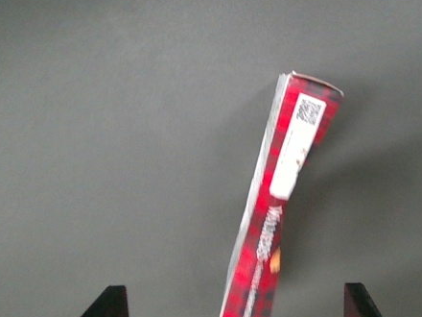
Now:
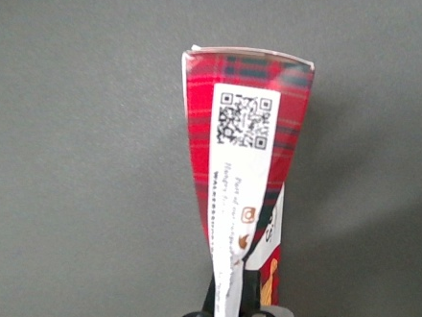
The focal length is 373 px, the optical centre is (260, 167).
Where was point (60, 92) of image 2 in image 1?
[155, 72]
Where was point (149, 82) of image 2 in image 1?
[213, 68]
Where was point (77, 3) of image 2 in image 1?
[169, 15]
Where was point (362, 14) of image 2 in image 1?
[346, 35]
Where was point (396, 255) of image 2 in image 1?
[356, 181]
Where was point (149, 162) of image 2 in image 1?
[210, 119]
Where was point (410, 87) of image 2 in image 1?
[371, 82]
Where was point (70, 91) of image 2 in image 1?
[161, 71]
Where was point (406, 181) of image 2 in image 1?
[364, 137]
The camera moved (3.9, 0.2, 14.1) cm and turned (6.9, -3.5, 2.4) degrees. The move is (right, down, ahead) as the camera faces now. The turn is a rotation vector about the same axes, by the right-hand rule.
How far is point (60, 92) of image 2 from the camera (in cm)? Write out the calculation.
Same point in image 1: (155, 72)
Lens distortion: small
Without the rotation = (155, 72) rotated by (-6.9, 3.5, -2.4) degrees = (178, 123)
Disparity in x = 178 - 60 = 118 px
Pixels from centre = 178 - 260 = -82 px
Depth = (focal length * move right - pixels from centre * move ahead) / disparity = (373 * 3.9 - (-82) * 14.1) / 118 = (1454.7 - (-1156.2)) / 118 = 2610.9 / 118 = 22.1 cm
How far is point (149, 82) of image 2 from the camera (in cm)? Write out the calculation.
Same point in image 1: (213, 68)
Lens distortion: small
Without the rotation = (213, 68) rotated by (-6.9, 3.5, -2.4) degrees = (234, 117)
Disparity in x = 234 - 149 = 85 px
Pixels from centre = 234 - 260 = -26 px
Depth = (focal length * move right - pixels from centre * move ahead) / disparity = (373 * 3.9 - (-26) * 14.1) / 85 = (1454.7 - (-366.6)) / 85 = 1821.3 / 85 = 21.4 cm
